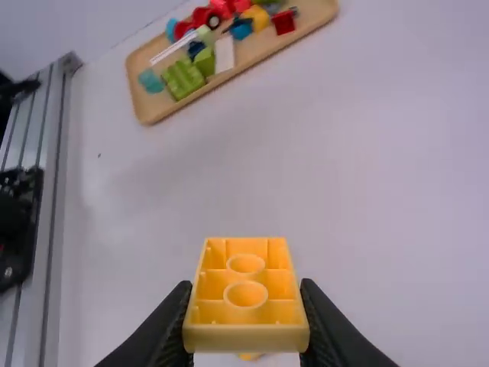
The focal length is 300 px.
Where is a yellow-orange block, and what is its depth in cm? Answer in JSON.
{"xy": [245, 309], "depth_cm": 8.0}
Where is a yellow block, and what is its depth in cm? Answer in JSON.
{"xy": [257, 13], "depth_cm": 52.2}
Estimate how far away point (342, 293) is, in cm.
26.1
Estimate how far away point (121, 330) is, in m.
0.318
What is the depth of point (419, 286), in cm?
24.3
